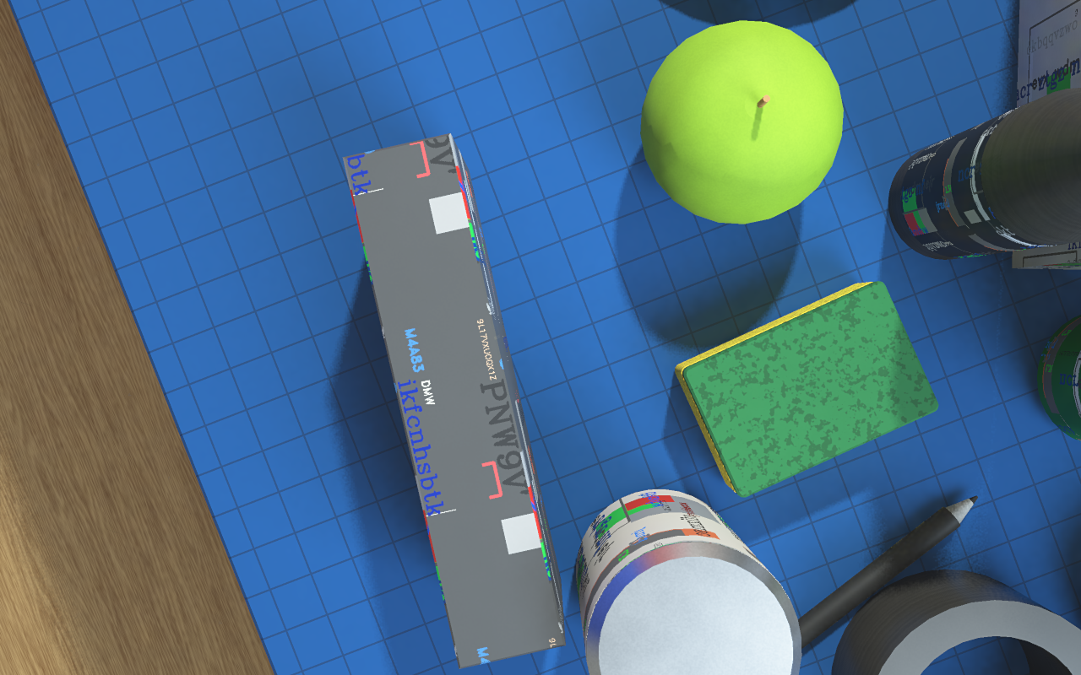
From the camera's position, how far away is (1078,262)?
38.9 cm

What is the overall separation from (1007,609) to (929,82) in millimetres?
228

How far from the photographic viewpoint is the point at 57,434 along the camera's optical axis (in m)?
1.22

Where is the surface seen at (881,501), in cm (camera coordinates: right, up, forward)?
(15.4, -7.4, 43.9)

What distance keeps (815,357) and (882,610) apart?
11.6cm

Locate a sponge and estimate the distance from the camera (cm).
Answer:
(806, 387), 40.8 cm

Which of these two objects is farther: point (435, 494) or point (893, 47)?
point (893, 47)

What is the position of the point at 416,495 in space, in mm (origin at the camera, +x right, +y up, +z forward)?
(-56, -71, 440)

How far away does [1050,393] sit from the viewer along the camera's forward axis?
422mm

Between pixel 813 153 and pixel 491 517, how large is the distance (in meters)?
0.18

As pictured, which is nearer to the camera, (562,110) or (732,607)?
(732,607)

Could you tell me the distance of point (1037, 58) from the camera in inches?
16.41

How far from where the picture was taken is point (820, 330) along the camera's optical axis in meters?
0.41

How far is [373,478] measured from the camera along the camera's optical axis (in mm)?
440

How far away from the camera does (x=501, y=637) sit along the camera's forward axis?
35.1 cm

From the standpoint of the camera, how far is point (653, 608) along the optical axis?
33.0 centimetres

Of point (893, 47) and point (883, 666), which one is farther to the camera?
point (893, 47)

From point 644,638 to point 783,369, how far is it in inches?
5.31

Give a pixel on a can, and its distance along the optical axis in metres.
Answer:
(679, 594), 0.330 metres
